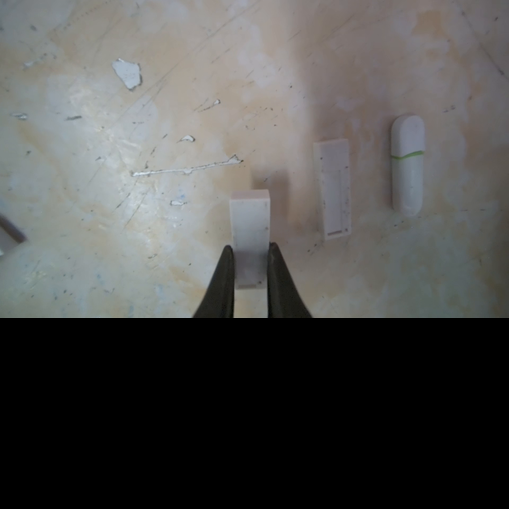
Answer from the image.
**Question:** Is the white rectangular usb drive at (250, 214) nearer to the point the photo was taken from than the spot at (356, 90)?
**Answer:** yes

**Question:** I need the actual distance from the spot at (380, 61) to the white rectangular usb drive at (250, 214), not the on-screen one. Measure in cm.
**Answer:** 10.9cm

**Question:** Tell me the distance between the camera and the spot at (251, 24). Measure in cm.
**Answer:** 9.0cm

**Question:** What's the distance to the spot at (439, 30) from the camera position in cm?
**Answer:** 10.4cm

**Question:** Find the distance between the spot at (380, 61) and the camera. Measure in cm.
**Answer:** 10.2cm

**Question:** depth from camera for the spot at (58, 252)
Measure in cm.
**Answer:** 9.6cm

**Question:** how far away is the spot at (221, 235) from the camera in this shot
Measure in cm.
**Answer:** 10.8cm

